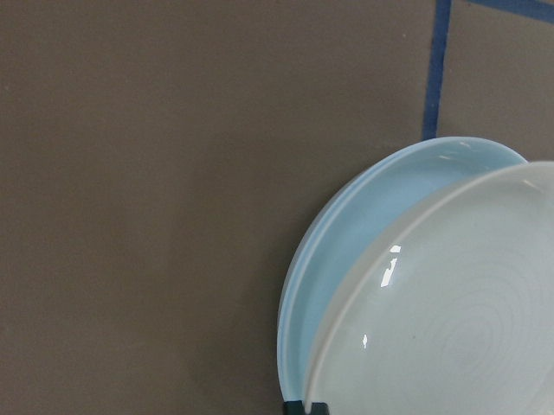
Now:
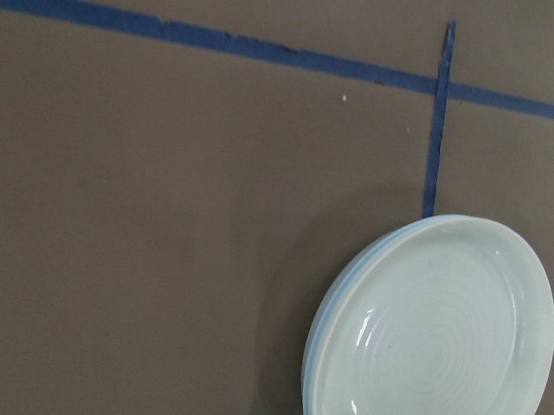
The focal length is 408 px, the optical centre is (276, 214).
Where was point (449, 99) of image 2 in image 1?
[455, 1]
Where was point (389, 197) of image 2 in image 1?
[382, 119]
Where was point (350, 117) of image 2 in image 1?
[331, 15]
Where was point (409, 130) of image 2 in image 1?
[405, 35]
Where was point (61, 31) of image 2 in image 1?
out of view
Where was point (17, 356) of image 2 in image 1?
out of view
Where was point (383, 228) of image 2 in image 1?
[375, 157]
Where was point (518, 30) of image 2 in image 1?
out of view
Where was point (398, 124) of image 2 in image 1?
[392, 27]
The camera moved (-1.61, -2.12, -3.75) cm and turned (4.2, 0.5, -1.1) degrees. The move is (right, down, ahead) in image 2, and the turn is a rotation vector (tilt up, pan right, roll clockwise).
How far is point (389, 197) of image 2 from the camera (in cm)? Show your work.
Same point in image 1: (382, 119)
Lens distortion: small
Corrected for the turn = (382, 119) rotated by (-4.2, -0.5, 1.1) degrees = (378, 152)
Disparity in y = 152 − 197 = -45 px
Pixels from centre = 152 − 214 = -62 px
Depth = (focal length × move down − pixels from centre × move ahead) ÷ disparity = (408 × (-2.12) − (-62) × (-3.75)) ÷ (-45) = (-864.96 − 232.5) ÷ (-45) = -1097.46 ÷ (-45) = 24.4 cm
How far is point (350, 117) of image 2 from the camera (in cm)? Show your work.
Same point in image 1: (331, 15)
Lens distortion: small
Corrected for the turn = (331, 15) rotated by (-4.2, -0.5, 1.1) degrees = (329, 52)
Disparity in y = 52 − 117 = -65 px
Pixels from centre = 52 − 214 = -162 px
Depth = (focal length × move down − pixels from centre × move ahead) ÷ disparity = (408 × (-2.12) − (-162) × (-3.75)) ÷ (-65) = (-864.96 − 607.5) ÷ (-65) = -1472.46 ÷ (-65) = 22.7 cm
